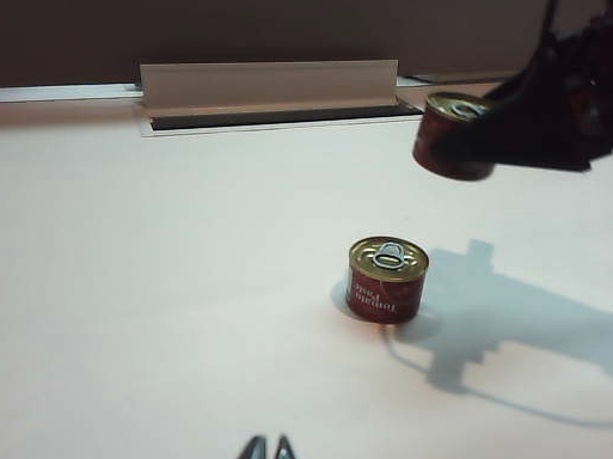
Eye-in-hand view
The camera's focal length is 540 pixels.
hey which is further back, the held can at x=433, y=142 or the spot at x=154, y=187
[A] the spot at x=154, y=187 [B] the held can at x=433, y=142
[A]
Kindly provide the distance between the held can at x=433, y=142 and the spot at x=286, y=422.
[A] 17.9 centimeters [B] 26.4 centimeters
[A]
Measure the straight-line distance from the spot at x=480, y=319 to the spot at x=550, y=164.
[A] 13.5 centimeters [B] 7.0 centimeters
[A]
In this picture, how far from the camera is the spot at x=480, y=319?
[A] 37.0 centimeters [B] 63.3 centimeters
[A]
Say how much deeper the spot at x=265, y=134 sits than the spot at x=550, y=164.
[A] 189.3 centimeters [B] 112.1 centimeters [C] 39.3 centimeters [D] 66.4 centimeters
[C]
